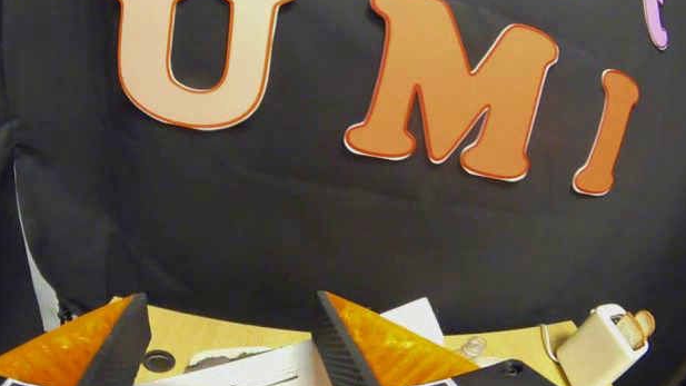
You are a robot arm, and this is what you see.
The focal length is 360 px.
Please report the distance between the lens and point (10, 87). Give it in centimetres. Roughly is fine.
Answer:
44
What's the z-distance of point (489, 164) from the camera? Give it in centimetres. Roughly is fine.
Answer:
61
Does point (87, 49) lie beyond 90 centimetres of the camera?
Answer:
nope
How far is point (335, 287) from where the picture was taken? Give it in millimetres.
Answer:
703
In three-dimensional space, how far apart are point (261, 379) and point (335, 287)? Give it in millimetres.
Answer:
587
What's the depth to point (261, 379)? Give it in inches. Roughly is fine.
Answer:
5
